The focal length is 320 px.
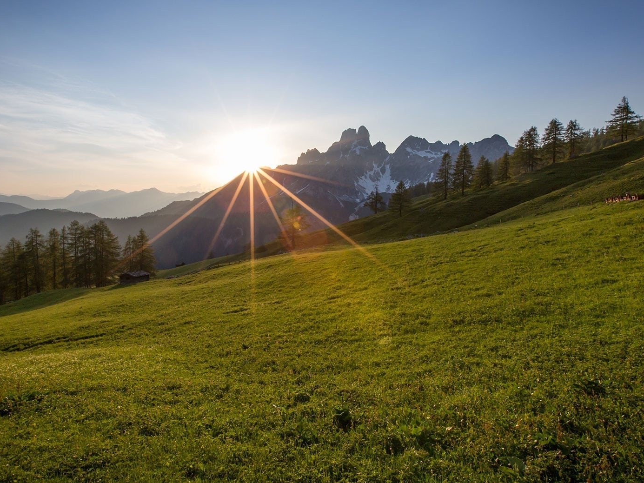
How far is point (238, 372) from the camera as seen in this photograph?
14.9m

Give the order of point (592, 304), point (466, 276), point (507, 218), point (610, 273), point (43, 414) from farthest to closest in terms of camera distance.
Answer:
point (507, 218), point (466, 276), point (610, 273), point (592, 304), point (43, 414)

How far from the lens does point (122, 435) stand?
32.8ft

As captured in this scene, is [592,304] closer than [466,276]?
Yes

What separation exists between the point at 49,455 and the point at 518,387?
576 inches

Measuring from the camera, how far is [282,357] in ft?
52.3

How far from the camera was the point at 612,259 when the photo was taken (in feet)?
67.6

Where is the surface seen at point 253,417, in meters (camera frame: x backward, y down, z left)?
(-10.80, 6.10, 2.39)

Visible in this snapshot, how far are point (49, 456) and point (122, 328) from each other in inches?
736

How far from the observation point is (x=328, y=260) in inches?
1630

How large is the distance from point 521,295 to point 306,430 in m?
14.8

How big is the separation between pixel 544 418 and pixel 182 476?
9799mm

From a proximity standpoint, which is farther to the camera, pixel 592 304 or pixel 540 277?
pixel 540 277

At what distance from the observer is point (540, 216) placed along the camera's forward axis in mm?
49607

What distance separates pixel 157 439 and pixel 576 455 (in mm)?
11367

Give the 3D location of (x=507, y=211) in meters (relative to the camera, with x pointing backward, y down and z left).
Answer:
(-65.96, -6.03, -37.43)

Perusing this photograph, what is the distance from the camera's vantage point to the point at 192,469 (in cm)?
842

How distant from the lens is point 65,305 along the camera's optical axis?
42.7m

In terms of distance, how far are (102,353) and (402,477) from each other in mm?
19511

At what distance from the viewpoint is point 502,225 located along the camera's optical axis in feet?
152

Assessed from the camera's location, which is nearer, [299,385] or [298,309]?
[299,385]

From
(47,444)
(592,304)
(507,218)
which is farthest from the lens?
(507,218)

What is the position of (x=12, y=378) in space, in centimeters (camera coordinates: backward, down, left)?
(-1465, 666, 1499)
